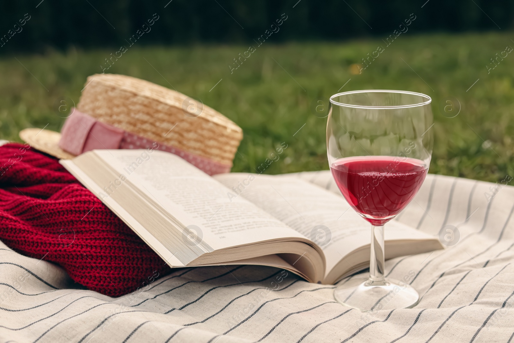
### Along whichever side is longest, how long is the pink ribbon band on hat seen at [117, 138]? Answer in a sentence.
It comes to about 163 mm.

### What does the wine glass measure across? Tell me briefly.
Roughly 64 mm.

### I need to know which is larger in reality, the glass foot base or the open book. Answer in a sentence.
bigger is the open book

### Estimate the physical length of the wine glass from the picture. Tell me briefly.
154 mm, roughly.

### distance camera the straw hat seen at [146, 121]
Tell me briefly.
Somewhere near 692 mm.

